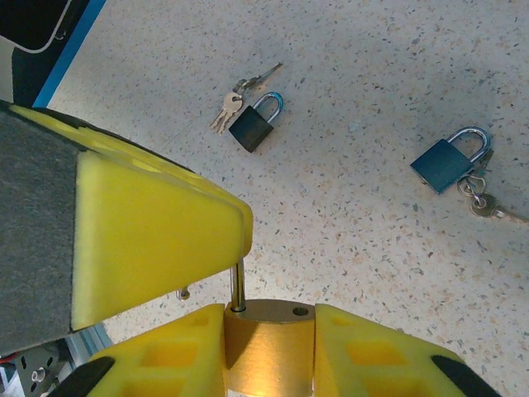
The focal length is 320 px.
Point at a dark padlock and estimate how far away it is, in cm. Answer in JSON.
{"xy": [443, 165], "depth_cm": 18.7}
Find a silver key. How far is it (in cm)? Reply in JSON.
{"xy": [232, 105], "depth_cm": 29.2}
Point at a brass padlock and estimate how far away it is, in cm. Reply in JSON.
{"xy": [269, 332], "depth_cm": 8.0}
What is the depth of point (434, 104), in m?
0.208
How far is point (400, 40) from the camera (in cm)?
22.9
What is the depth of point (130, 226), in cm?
6.3
